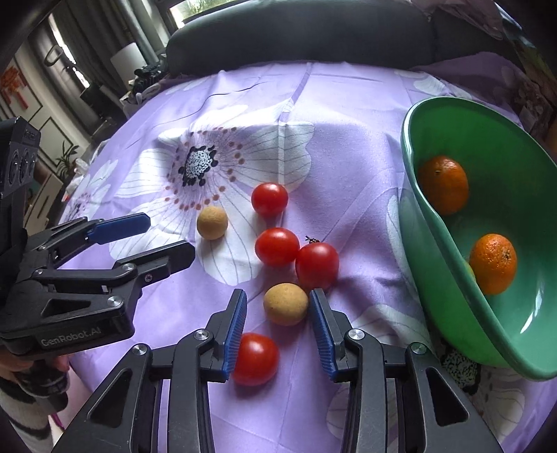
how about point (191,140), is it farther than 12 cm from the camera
yes

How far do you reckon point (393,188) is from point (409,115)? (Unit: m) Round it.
0.05 m

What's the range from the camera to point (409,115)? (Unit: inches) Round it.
4 in

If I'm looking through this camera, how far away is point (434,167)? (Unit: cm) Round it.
13 cm

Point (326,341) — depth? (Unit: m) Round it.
0.08 m

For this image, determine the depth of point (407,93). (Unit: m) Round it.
0.23 m

